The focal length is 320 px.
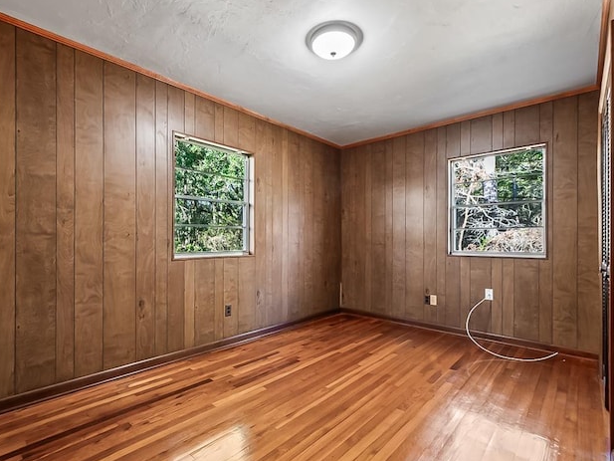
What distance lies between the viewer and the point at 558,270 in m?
3.08

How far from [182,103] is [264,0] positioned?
56.1 inches

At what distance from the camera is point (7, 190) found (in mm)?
2104

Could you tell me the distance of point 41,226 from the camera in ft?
7.34

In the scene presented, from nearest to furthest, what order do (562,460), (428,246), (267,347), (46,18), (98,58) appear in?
(562,460), (46,18), (98,58), (267,347), (428,246)

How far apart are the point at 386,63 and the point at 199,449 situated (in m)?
2.86

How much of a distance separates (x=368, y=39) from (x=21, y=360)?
316 cm

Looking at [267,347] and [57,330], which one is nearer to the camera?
[57,330]

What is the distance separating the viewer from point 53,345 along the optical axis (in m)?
2.26

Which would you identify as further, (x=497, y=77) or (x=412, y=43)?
(x=497, y=77)

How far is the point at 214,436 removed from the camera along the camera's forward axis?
1.80 metres

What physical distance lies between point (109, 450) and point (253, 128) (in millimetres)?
3034

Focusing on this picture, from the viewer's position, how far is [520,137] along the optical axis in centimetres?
329

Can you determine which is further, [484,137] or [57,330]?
[484,137]

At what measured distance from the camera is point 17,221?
2141mm

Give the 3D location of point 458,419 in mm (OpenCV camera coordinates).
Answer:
(928, 1160, 1965)

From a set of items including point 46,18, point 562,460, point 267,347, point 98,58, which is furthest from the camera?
point 267,347

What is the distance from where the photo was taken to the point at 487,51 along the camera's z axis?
2.37 metres

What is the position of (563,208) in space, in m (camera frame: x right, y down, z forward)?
(2.44, -0.21, 3.05)

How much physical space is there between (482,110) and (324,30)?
2.18 m

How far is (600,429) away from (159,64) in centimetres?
385

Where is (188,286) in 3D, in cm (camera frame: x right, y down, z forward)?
(-111, 52, 305)

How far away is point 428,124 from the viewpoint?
3886mm
